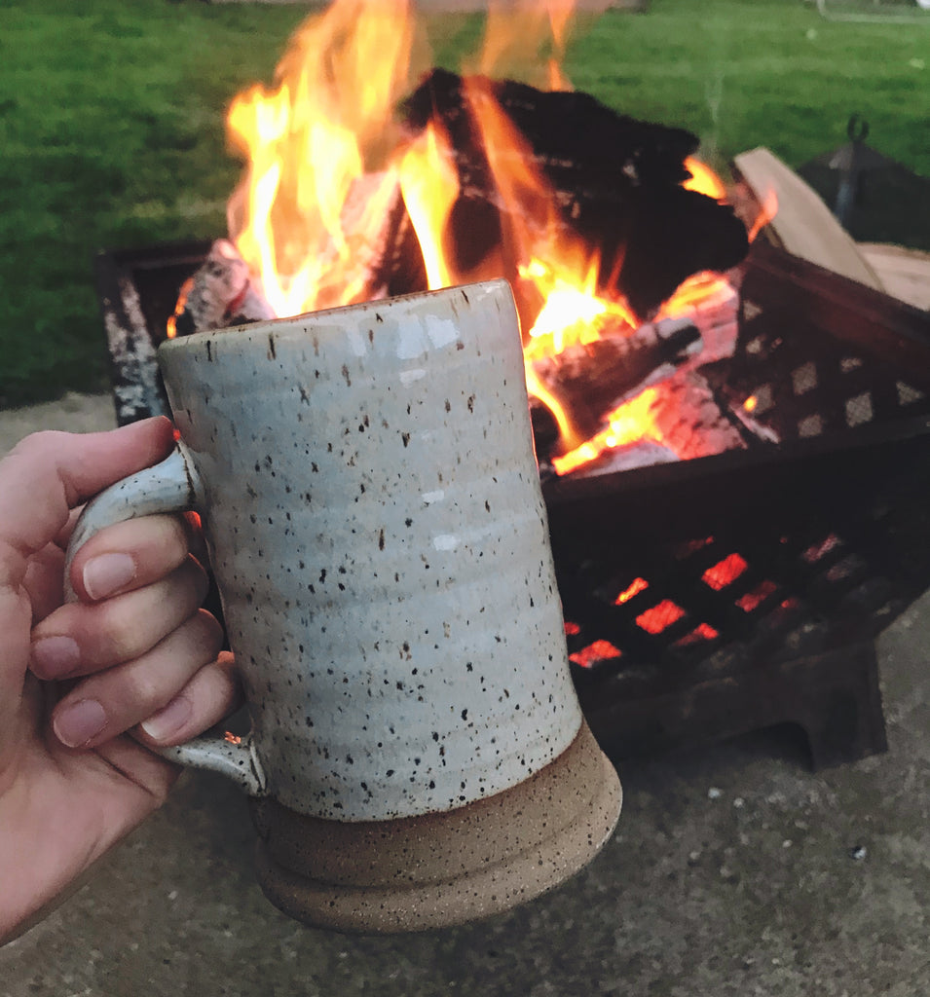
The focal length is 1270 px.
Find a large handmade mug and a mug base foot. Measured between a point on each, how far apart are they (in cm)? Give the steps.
Large handmade mug: at (386, 606), depth ≈ 30.4 cm
Mug base foot: at (442, 853), depth ≈ 32.4 cm
Gap across the image ≈ 6.6 cm
Depth gap = 32.4 − 30.4 = 2.0 cm
Distance = √(gap across the image² + depth gap²) = √(6.6² + 2.0²) = 6.9 cm
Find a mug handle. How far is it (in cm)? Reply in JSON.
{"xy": [133, 505], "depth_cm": 32.7}
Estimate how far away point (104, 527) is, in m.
0.327
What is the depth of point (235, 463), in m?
0.305
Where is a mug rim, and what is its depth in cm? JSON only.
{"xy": [334, 310], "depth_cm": 29.8}
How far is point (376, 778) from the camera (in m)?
0.317
